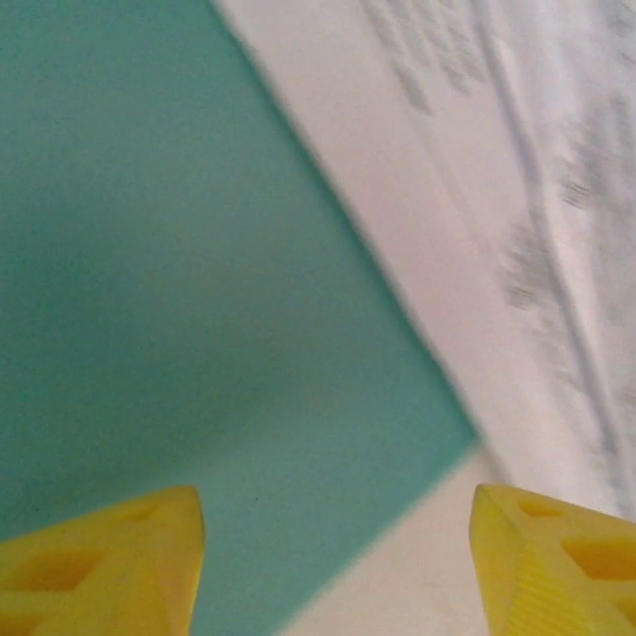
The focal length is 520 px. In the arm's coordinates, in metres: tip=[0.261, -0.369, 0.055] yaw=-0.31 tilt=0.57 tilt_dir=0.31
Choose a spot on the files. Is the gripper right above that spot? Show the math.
Files: at (592, 239)
Going straight down, the gripper lands at: (273, 452)
Error right in the picture ≈ 0.103 m
Error up in the picture ≈ 0.049 m
Picture right, in the arm's axes = (cos(yaw), sin(yaw)) = (cos(-0.31), sin(-0.31)) = (0.952, -0.305)
Picture up, in the arm's axes = (-sin(yaw), cos(yaw)) = (0.305, 0.952)
Move = error right × picture right + error up × picture up = 0.103 × (0.952, -0.305) + 0.049 × (0.305, 0.952) = (0.113, 0.015) m
New position = tip + move = (0.261, -0.369) + (0.113, 0.015) = (0.374, -0.354) m
Length of the move = √(0.113² + 0.015²) = 0.114 m
Lined up (within 0.02 m)? 0.114 ≥ 0.02, so no
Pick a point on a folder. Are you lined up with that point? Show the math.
Folder: at (102, 265)
Going straight down, the gripper lands at: (273, 452)
Error right in the picture ≈ -0.034 m
Error up in the picture ≈ 0.044 m
Picture right, in the arm's axes = (cos(yaw), sin(yaw)) = (cos(-0.31), sin(-0.31)) = (0.952, -0.305)
Picture up, in the arm's axes = (-sin(yaw), cos(yaw)) = (0.305, 0.952)
Move = error right × picture right + error up × picture up = -0.034 × (0.952, -0.305) + 0.044 × (0.305, 0.952) = (-0.019, 0.052) m
New position = tip + move = (0.261, -0.369) + (-0.019, 0.052) = (0.242, -0.317) m
Length of the move = √((-0.019)² + 0.052²) = 0.055 m
Lined up (within 0.02 m)? 0.055 ≥ 0.02, so no
